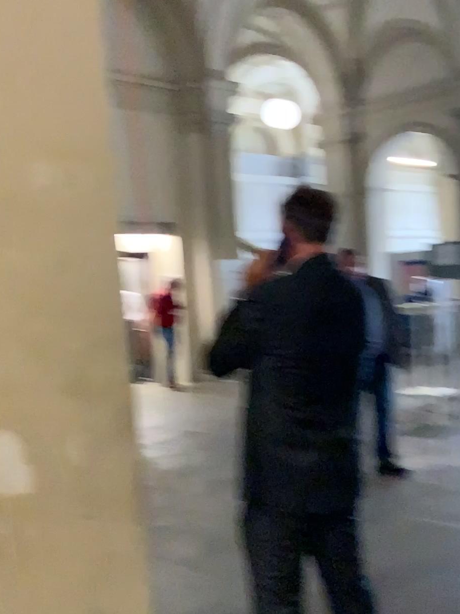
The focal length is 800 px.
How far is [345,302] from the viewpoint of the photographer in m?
2.34

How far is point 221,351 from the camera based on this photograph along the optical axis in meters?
2.32

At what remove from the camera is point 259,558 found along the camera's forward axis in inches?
89.8

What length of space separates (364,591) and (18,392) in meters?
1.24

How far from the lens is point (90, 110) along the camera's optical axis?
2.42 m

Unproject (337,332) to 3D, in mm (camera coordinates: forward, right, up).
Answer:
(2311, 311, -74)

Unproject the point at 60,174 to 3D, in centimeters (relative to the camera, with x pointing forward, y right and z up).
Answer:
(234, -49, 38)

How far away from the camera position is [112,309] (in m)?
2.44

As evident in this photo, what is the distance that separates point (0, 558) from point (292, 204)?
129 cm

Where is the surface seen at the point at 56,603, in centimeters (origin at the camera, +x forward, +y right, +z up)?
(227, -51, -86)

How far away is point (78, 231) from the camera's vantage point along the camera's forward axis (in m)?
2.37

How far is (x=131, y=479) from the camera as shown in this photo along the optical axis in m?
2.50

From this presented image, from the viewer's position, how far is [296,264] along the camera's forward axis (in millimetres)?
2312

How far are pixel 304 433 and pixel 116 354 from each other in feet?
2.05

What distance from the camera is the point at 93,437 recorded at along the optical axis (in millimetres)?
2391
